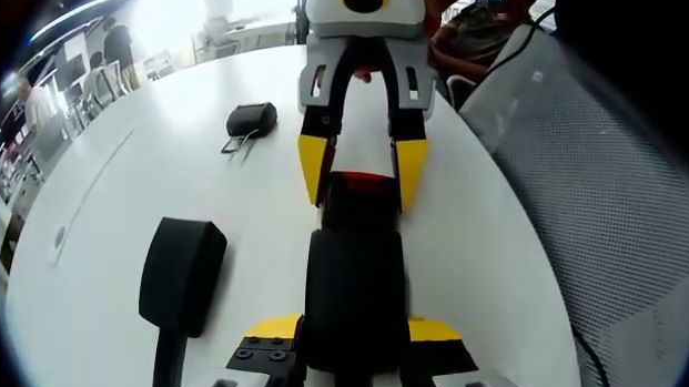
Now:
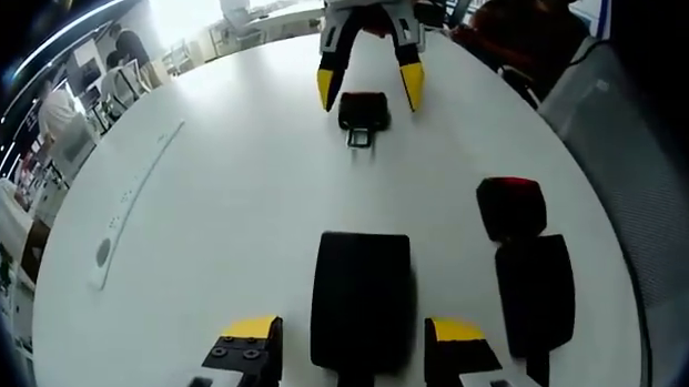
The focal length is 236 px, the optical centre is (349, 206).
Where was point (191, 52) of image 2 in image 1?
[172, 58]
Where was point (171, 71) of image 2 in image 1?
[151, 75]
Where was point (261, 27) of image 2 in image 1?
[237, 38]
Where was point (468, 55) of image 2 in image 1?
hidden
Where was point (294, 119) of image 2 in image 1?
[207, 126]
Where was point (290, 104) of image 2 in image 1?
[210, 114]
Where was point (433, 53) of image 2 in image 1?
hidden
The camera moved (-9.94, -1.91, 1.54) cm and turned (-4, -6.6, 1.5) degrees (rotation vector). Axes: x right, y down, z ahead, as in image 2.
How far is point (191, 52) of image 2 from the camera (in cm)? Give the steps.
Match in image 1: (172, 58)
Lens distortion: too large to triangulate
Estimated depth ≈ 263.3 cm
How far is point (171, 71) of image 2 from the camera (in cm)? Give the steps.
Match in image 1: (151, 75)
Lens distortion: too large to triangulate
Estimated depth ≈ 249.6 cm
